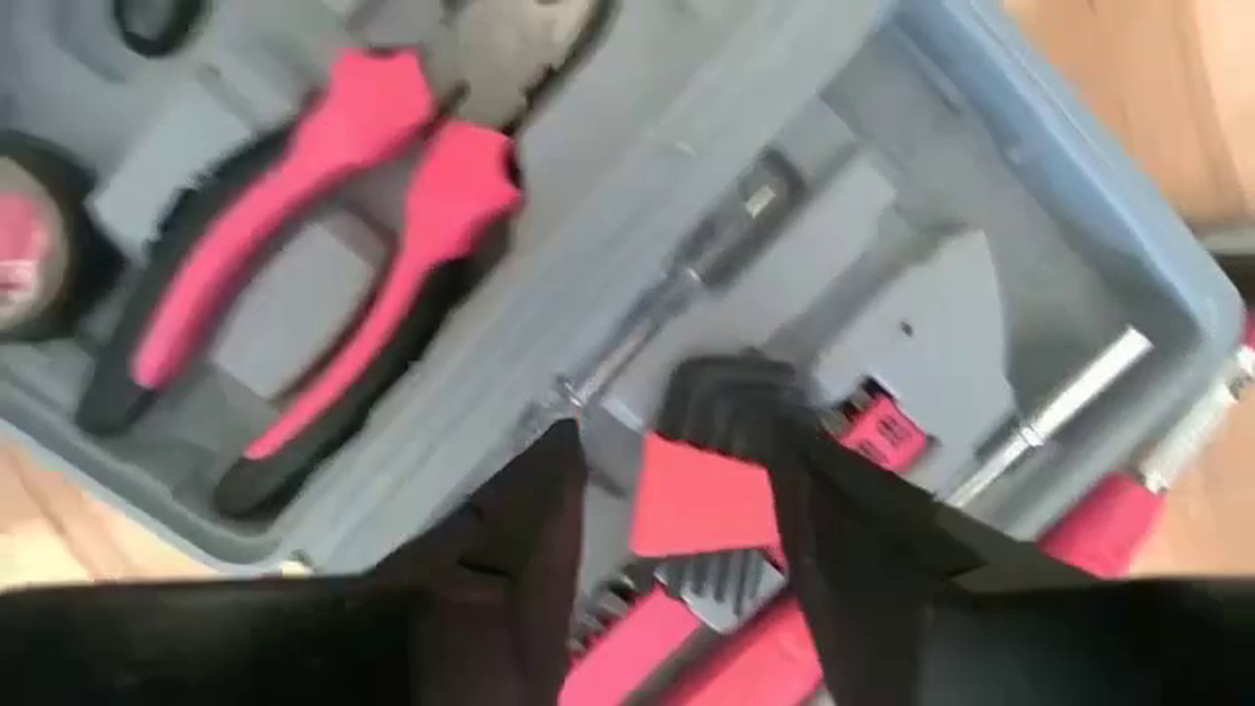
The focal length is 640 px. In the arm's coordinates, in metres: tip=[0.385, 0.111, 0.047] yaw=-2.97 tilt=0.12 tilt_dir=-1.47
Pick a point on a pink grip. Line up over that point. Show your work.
Pink grip: pixel (1095, 538)
Spot straight below the gripper: (670, 392)
Gap right in the image ~ 0.121 m
Gap up in the image ~ -0.048 m
Image right, in the arm's axes = (cos(yaw), sin(yaw)) = (cos(-2.97), sin(-2.97)) = (-0.985, -0.171)
Image up, in the arm's axes = (-sin(yaw), cos(yaw)) = (0.171, -0.985)
Move = gap right * image right + gap up * image up = 0.121 * (-0.985, -0.171) + (-0.048) * (0.171, -0.985) = (-0.127, 0.027) m
Goal = tip + move = (0.385, 0.111) + (-0.127, 0.027) = (0.258, 0.138) m
Distance to move = sqrt((-0.127)**2 + 0.027**2) = 0.130 m
Lined up already (within 0.02 m)? 0.130 >= 0.02, so no
